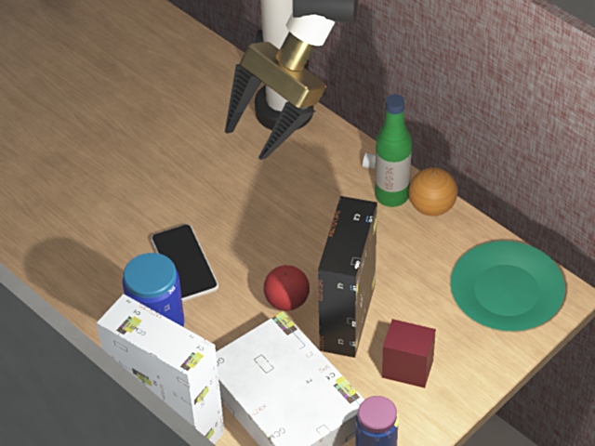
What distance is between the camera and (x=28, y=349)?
2020 mm

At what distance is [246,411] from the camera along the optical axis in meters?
2.322

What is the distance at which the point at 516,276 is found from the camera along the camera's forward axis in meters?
2.544

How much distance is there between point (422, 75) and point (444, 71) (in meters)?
0.070

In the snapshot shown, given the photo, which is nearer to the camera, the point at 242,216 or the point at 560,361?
the point at 242,216

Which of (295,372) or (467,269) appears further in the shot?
(467,269)

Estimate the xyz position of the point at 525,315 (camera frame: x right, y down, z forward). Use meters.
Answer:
(0.369, 0.149, 2.489)

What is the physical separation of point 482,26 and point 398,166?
0.303 m

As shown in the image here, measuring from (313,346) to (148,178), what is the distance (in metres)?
0.502

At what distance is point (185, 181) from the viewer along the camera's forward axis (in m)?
2.700

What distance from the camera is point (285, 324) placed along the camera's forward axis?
2423 millimetres

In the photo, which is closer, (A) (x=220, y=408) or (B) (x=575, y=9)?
(A) (x=220, y=408)

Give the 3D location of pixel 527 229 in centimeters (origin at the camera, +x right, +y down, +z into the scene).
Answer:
(43.7, 1.3, 292.7)

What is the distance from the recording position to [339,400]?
2.330 meters

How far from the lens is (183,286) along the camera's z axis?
100.07 inches

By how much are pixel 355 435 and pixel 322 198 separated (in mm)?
484

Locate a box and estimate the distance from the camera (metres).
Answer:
(165,361), 2.172 metres

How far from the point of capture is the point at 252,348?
2395mm

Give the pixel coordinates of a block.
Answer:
[408,353]
